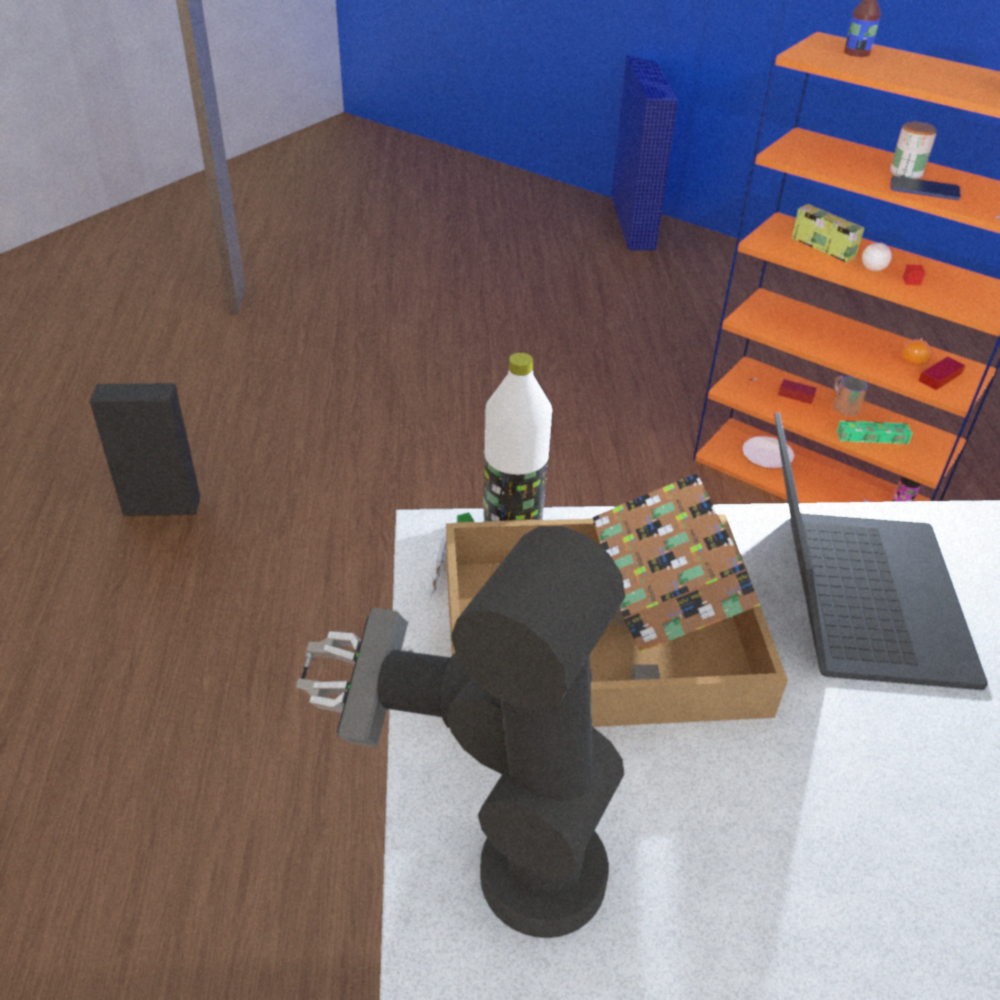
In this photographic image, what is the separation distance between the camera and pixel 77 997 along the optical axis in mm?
1790

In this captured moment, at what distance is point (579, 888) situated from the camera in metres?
1.045

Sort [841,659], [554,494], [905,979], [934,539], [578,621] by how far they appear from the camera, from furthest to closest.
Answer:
[554,494] → [934,539] → [841,659] → [905,979] → [578,621]

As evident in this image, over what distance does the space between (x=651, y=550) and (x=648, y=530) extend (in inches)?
1.71

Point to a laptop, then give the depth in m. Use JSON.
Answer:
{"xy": [880, 598], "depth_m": 1.402}

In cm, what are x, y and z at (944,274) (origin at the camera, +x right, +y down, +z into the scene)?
(108.5, -55.0, 245.0)

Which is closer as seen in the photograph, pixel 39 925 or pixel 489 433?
pixel 489 433

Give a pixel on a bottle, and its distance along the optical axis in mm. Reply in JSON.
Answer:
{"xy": [516, 446], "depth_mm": 1330}

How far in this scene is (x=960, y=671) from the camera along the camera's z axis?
1309 mm

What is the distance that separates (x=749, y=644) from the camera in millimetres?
1315

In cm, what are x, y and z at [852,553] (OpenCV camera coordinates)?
(51.6, 7.8, 146.9)

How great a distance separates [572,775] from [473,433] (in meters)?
2.204

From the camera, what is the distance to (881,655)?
132.4 centimetres

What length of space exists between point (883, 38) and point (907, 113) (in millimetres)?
262

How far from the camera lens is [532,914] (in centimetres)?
102.2

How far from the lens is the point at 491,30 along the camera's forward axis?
426.2 cm

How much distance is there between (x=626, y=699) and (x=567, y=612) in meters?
0.465

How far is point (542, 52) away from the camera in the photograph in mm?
4173

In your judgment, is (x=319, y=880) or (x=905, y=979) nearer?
(x=905, y=979)
